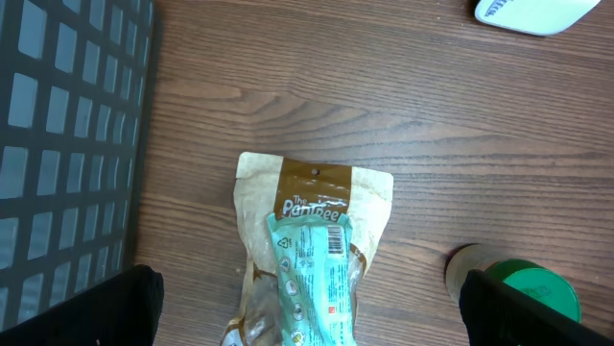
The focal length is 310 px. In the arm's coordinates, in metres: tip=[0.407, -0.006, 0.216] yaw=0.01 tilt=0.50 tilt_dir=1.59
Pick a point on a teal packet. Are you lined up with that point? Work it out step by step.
Teal packet: at (310, 238)
Spot straight below the gripper: (308, 220)
Error right in the picture ≈ 0.002 m
Error up in the picture ≈ -0.014 m
Picture right, in the arm's axes = (cos(yaw), sin(yaw)) = (cos(0.01), sin(0.01)) = (1.000, 0.010)
Picture up, in the arm's axes = (-sin(yaw), cos(yaw)) = (-0.010, 1.000)
Move = error right × picture right + error up × picture up = 0.002 × (1.000, 0.010) + (-0.014) × (-0.010, 1.000) = (0.002, -0.014) m
Goal = tip + move = (0.407, -0.006) + (0.002, -0.014) = (0.409, -0.020) m
Length of the move = √(0.002² + (-0.014)²) = 0.014 m
Lined up (within 0.02 m)? 0.014 < 0.02, so yes
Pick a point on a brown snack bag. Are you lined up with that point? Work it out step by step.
Brown snack bag: at (291, 187)
Spot straight below the gripper: (308, 220)
Error right in the picture ≈ -0.016 m
Error up in the picture ≈ 0.028 m
Picture right, in the arm's axes = (cos(yaw), sin(yaw)) = (cos(0.01), sin(0.01)) = (1.000, 0.010)
Picture up, in the arm's axes = (-sin(yaw), cos(yaw)) = (-0.010, 1.000)
Move = error right × picture right + error up × picture up = -0.016 × (1.000, 0.010) + 0.028 × (-0.010, 1.000) = (-0.016, 0.028) m
Goal = tip + move = (0.407, -0.006) + (-0.016, 0.028) = (0.391, 0.022) m
Length of the move = √((-0.016)² + 0.028²) = 0.032 m
Lined up (within 0.02 m)? 0.032 ≥ 0.02, so no
